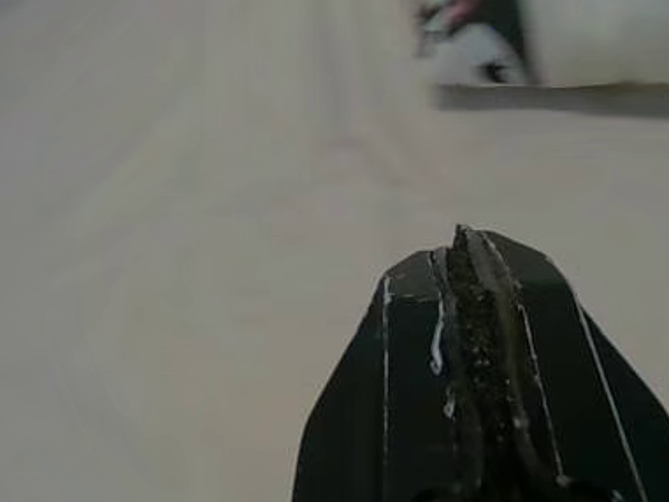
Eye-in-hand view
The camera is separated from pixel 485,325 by 7.3 centimeters.
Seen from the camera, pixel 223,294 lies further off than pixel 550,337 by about 31.7 centimeters.
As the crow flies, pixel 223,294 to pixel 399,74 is 16.3 centimeters.
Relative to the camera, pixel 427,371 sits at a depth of 6.9 centimeters.
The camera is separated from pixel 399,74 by 41.4 centimeters.
